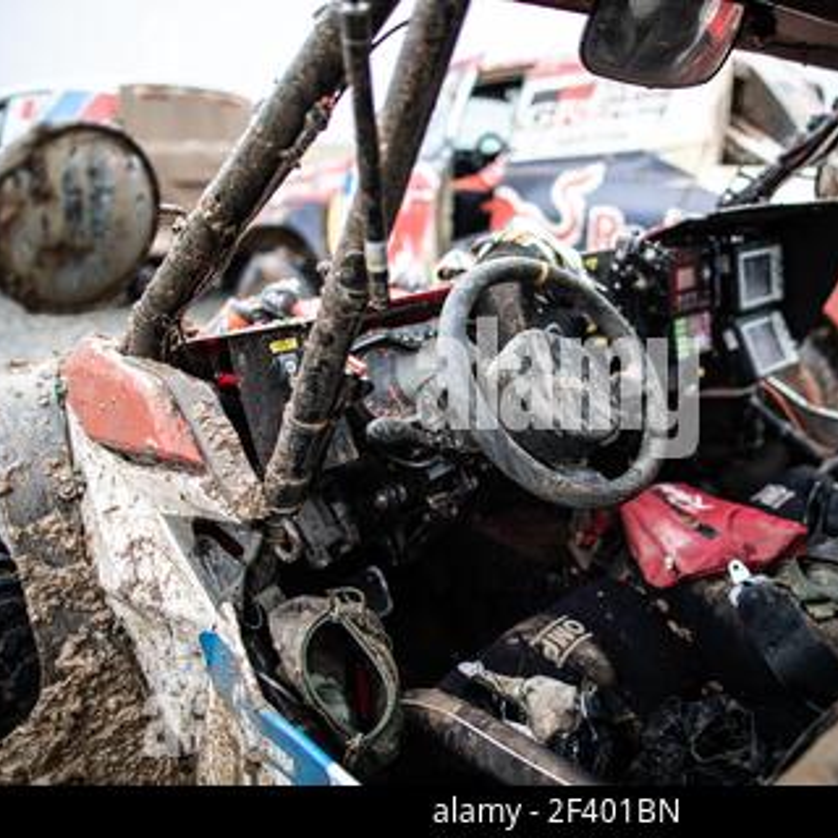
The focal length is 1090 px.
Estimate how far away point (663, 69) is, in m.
1.62
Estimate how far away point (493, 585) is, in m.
1.87
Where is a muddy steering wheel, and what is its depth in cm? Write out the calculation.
Location: (491, 422)
Endpoints: (462, 278), (629, 496)
Span in pixels = sqrt((629 - 462)^2 + (496 - 278)^2) = 275 px
True span: about 34.0 cm
Depth = focal length * true span / span in pixels = 1090 * 34.0 / 275 = 134.8 cm
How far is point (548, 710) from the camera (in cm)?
141.9
